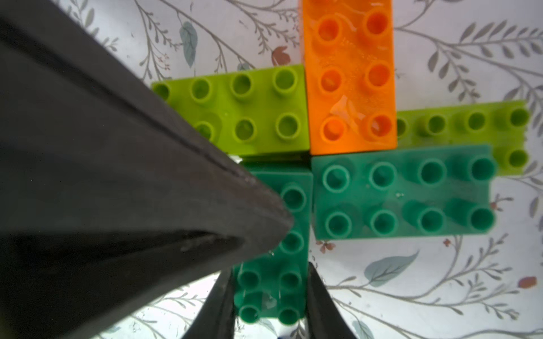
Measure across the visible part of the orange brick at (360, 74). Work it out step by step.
True size: about 3.7 cm
Edge pixels: (306, 77), (394, 73)
Size in pixels = sqrt((394 - 306)^2 + (77 - 73)^2) = 88 px
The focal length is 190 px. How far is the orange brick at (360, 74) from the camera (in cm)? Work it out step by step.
Distance from the camera = focal length * true size / size in pixels = 190 * 3.7 / 88 = 8.0 cm
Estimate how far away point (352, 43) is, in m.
0.08
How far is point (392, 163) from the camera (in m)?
0.08
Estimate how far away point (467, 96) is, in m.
0.10
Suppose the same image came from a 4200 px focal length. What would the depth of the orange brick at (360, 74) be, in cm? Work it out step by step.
Distance from the camera = focal length * true size / size in pixels = 4200 * 3.7 / 88 = 176.6 cm
